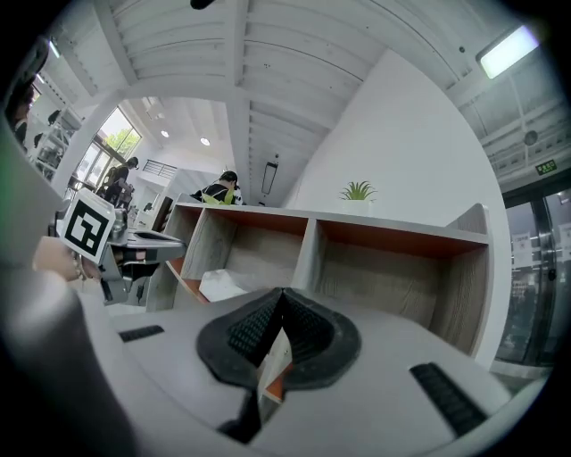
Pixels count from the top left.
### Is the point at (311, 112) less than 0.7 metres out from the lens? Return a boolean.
False

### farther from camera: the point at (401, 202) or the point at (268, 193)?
point at (268, 193)

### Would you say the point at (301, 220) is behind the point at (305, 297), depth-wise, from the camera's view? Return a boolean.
True

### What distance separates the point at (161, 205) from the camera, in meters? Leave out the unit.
2.361

